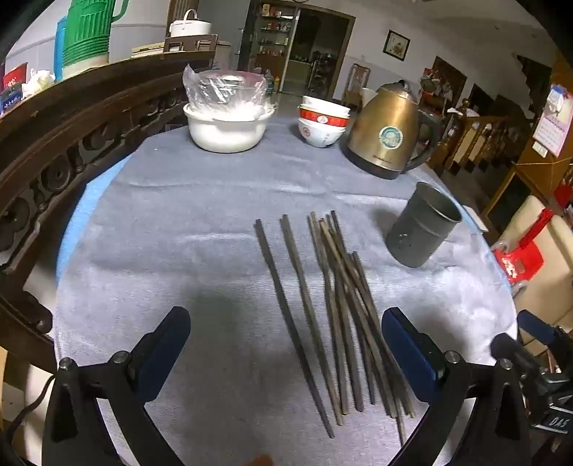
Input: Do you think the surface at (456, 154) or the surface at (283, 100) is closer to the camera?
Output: The surface at (456, 154).
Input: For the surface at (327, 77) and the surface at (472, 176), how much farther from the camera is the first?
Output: Approximately 1.60 m.
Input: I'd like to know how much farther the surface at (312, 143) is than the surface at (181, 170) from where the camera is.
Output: Approximately 0.16 m.
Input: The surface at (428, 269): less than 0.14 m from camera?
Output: No.
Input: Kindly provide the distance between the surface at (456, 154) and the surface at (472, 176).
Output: Approximately 0.38 m.
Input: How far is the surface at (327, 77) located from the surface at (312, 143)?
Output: Approximately 4.57 m.
